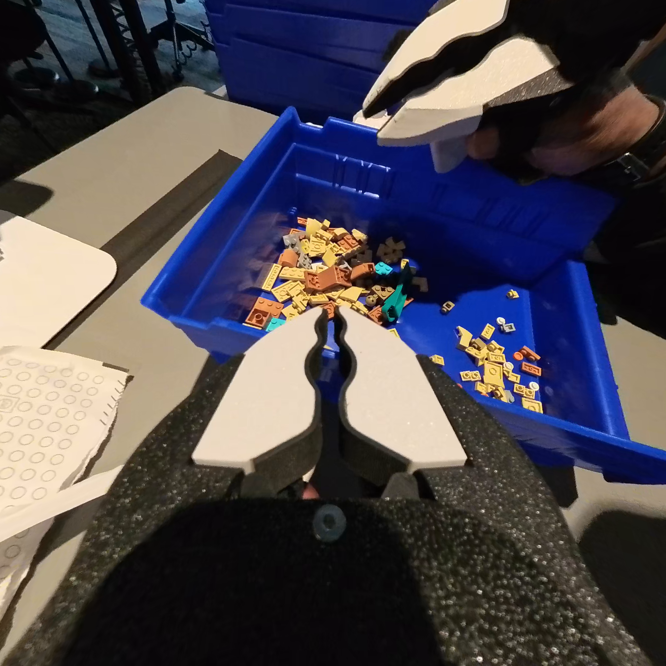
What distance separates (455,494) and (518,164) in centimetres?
22.0

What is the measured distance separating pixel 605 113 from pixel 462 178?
0.087m

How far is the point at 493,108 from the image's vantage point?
145 millimetres

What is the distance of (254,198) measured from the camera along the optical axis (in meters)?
0.205

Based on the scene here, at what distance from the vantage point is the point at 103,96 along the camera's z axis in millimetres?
1783

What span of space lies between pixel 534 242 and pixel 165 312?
0.308 metres

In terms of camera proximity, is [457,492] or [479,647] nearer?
[479,647]

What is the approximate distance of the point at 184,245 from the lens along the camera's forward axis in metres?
0.149

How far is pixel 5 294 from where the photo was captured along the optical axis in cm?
22.9

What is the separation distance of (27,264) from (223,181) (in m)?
0.203

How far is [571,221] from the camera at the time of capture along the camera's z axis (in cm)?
24.1

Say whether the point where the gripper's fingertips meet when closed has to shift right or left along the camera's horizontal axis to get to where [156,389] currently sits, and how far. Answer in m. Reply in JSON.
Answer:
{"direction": "left", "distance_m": 0.132}

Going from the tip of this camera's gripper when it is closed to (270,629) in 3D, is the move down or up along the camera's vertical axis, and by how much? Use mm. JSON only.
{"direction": "down", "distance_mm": 51}

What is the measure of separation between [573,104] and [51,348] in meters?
0.391

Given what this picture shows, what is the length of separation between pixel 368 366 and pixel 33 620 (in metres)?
0.228

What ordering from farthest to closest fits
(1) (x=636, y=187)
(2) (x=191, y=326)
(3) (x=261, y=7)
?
(3) (x=261, y=7) > (1) (x=636, y=187) > (2) (x=191, y=326)

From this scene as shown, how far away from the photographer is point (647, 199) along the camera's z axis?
0.221 metres

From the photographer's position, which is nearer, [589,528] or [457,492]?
[457,492]

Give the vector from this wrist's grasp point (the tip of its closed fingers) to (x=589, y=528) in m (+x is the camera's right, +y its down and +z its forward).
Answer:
(0.182, 0.149, 0.055)

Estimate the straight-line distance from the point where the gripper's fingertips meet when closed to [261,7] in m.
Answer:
0.421

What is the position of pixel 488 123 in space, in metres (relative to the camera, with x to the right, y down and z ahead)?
(0.086, -0.116, 0.155)

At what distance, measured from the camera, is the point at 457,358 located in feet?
0.815

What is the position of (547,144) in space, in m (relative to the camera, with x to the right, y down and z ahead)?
(0.143, -0.126, 0.187)

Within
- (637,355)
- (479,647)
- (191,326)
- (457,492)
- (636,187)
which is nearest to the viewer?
(479,647)

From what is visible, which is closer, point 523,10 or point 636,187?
point 523,10

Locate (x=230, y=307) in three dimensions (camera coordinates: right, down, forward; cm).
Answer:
(-7.5, -1.9, 20.6)

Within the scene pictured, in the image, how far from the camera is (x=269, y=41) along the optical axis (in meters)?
0.351
